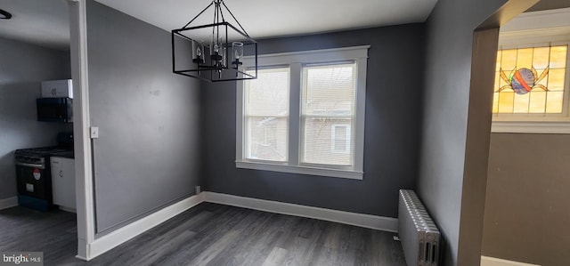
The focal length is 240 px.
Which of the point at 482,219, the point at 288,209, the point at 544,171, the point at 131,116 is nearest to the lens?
the point at 482,219

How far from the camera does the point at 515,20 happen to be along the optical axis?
2047 millimetres

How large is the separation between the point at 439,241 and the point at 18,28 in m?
5.39

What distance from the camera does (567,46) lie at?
6.74 ft

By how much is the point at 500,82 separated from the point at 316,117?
76.4 inches

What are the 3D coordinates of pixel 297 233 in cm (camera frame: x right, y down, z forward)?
(16, 125, 297)

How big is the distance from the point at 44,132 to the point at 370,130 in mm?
5248

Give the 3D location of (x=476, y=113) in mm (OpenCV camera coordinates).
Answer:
(1200, -123, 1506)

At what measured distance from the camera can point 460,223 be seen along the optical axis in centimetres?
156

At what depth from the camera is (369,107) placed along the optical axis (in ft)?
10.2

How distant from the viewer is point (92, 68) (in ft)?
7.78

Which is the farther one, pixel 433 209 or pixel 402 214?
pixel 402 214

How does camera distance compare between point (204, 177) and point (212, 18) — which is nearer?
point (212, 18)

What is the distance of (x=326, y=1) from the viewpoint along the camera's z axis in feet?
7.73

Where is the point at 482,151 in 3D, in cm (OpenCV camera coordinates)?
(125, 12, 152)

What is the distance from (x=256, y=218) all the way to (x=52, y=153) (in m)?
3.13

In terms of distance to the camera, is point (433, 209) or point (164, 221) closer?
point (433, 209)

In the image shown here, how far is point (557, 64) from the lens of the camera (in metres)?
2.09

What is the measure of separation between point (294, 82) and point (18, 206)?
4622 mm

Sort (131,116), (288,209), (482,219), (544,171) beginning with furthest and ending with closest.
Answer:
1. (288,209)
2. (131,116)
3. (544,171)
4. (482,219)

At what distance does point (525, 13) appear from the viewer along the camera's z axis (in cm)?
202

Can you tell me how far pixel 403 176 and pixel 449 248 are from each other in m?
1.33

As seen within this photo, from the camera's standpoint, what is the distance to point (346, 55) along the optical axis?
3.12 metres
